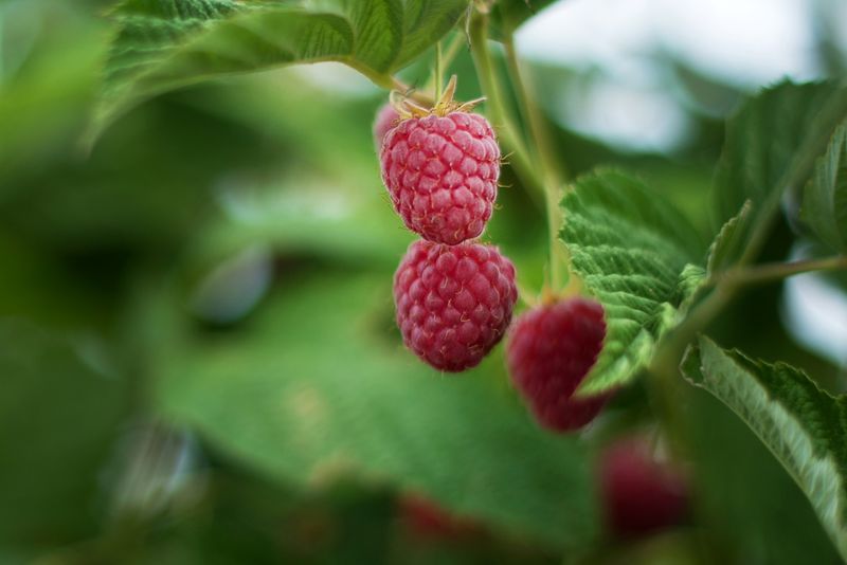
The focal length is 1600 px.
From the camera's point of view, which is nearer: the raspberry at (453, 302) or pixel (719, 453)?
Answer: The raspberry at (453, 302) is in front.
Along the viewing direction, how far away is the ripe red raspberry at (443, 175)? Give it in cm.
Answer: Its depth is about 23.8 centimetres.
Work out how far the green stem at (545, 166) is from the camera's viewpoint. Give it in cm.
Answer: Somewhere near 29.0 centimetres.
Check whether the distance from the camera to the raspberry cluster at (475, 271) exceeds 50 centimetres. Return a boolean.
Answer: false
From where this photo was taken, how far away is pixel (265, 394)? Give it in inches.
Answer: Roughly 15.0 inches.
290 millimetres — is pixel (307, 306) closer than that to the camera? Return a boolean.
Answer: false
